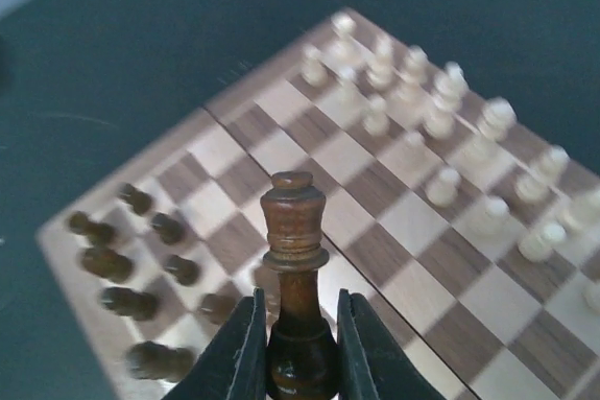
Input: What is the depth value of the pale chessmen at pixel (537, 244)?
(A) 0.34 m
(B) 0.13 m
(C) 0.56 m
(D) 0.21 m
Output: D
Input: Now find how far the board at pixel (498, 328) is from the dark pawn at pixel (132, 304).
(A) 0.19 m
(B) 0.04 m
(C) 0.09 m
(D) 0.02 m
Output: A
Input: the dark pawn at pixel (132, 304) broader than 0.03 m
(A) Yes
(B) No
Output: B
